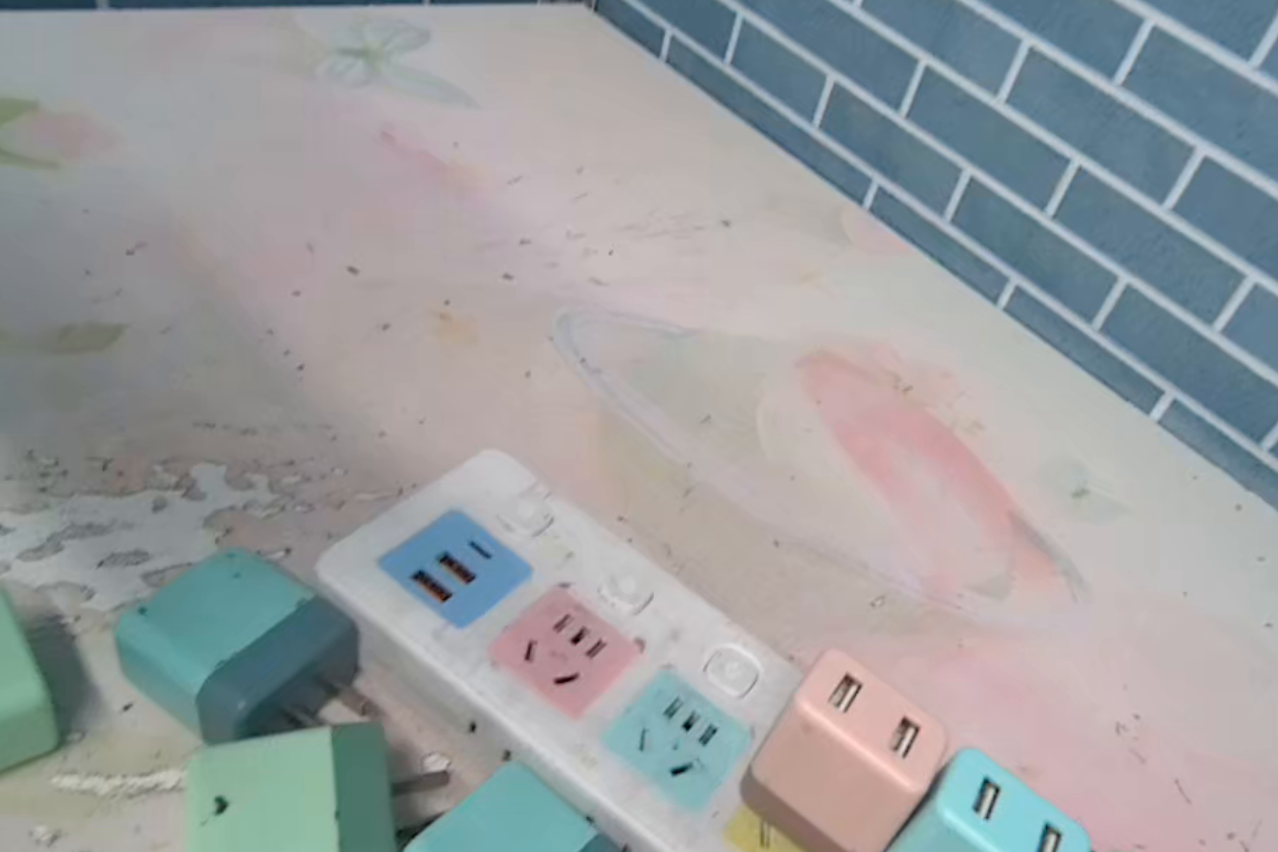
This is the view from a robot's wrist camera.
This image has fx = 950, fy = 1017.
### If a pointer landed on the light blue plug seen at (984, 834) when it was meant for the white power strip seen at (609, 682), which direction would correct it, right or left?
Options: right | left
left

### To widen the gap between the white power strip and the light blue plug seen at (984, 834) by nudging only the light blue plug seen at (984, 834), which side of the light blue plug seen at (984, 834) do you touch, left or right, in the camera's view?
Options: left | right
left

### Suppose the right side of the image were blacked out. Would the teal plug seen at (235, 647) be hidden?
Options: no | yes
no

